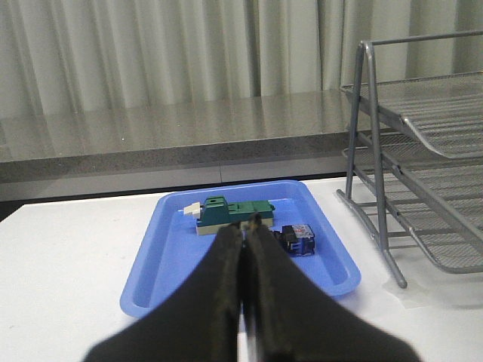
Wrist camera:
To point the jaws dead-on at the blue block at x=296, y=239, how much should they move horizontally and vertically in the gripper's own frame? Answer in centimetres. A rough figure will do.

right 8 cm; down 19 cm

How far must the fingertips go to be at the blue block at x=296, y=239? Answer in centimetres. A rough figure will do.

38 cm

